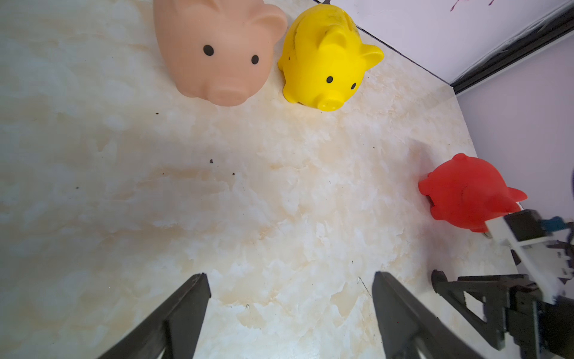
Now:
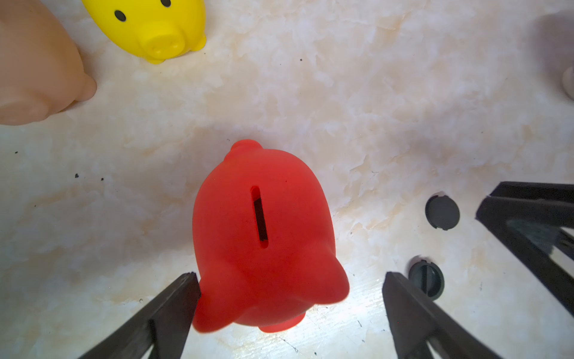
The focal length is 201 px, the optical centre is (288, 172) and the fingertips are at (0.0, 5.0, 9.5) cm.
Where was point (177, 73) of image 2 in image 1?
[302, 116]
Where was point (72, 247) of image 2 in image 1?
[192, 230]
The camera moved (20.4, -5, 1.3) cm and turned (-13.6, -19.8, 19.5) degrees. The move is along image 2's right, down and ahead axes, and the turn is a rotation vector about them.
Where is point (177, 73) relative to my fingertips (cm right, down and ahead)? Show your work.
In image 1: (302, 116)
Lens distortion: small
Corrected for the turn = (302, 116) rotated by (13.6, 19.8, -19.5) degrees = (348, 39)
Shift in x = 348 - 177 = 171 px
Pixels from centre = 348 - 288 = 60 px
Depth = (focal length * move right - pixels from centre * move ahead) / shift = (201 * 20.4 - 60 * 1.3) / 171 = (4100.4 - 78) / 171 = 4022.4 / 171 = 23.5 cm
Right of the camera ≈ -13.0 cm
Down from the camera ≈ -10.8 cm
Offset = (right, down, depth) - fingertips = (-13.0, -10.8, 23.5) - (0.0, 5.0, 9.5) = (-13.0, -15.8, 14.0) cm
Between the fingers? no
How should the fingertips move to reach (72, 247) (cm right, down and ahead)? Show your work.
In image 1: (192, 230)
Lens distortion: small
Corrected for the turn = (192, 230) rotated by (13.6, 19.8, -19.5) degrees = (283, 193)
Shift in x = 283 - 72 = 211 px
Pixels from centre = 283 - 288 = -5 px
Depth = (focal length * move right - pixels from centre * move ahead) / shift = (201 * 20.4 - (-5) * 1.3) / 211 = (4100.4 - (-6.5)) / 211 = 4106.9 / 211 = 19.5 cm
Right of the camera ≈ -21.1 cm
Down from the camera ≈ 6.8 cm
Offset = (right, down, depth) - fingertips = (-21.1, 6.8, 19.5) - (0.0, 5.0, 9.5) = (-21.1, 1.8, 10.0) cm
Between the fingers? no
